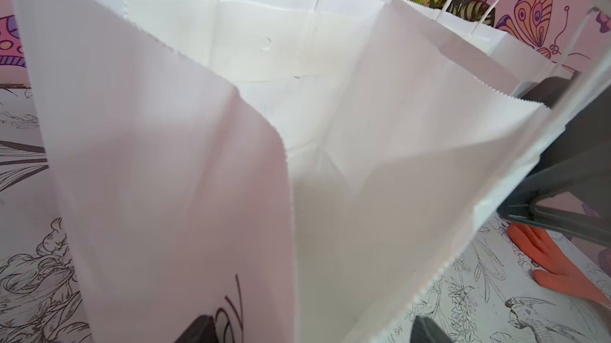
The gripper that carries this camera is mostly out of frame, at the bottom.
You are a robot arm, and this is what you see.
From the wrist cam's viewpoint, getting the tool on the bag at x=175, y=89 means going up.
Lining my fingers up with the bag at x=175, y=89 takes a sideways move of 3.9 cm left.
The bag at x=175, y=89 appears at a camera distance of 8.3 cm.
